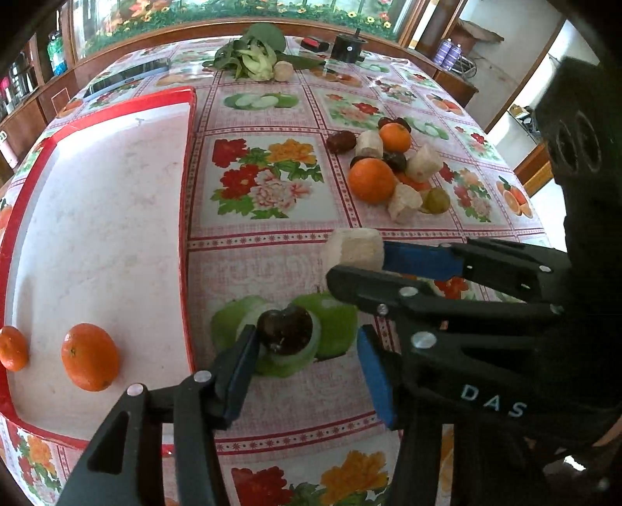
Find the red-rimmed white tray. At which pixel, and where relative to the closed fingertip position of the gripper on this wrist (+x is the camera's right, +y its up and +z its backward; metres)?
(116, 227), offset (-0.136, 0.064, 0.002)

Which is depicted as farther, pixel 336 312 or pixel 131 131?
pixel 131 131

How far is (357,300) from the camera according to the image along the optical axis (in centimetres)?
10.0

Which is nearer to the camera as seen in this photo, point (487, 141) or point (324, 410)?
point (324, 410)

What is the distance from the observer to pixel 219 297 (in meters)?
0.131

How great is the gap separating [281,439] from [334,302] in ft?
0.286

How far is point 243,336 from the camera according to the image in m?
0.105

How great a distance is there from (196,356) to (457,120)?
0.521 m

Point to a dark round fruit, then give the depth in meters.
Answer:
(285, 328), 0.111 meters

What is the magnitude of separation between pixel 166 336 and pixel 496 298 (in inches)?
10.64

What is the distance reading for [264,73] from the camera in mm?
226

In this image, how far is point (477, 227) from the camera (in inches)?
8.27

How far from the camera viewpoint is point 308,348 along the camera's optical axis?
0.130m

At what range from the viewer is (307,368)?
125 mm

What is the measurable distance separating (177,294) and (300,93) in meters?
0.270

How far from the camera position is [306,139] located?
0.202 meters

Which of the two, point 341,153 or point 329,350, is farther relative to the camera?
point 341,153

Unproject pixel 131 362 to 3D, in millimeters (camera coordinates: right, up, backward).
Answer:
(-100, -54, -100)

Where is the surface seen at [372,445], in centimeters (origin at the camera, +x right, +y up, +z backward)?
(3.9, -10.5, -10.9)

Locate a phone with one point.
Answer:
[128,75]
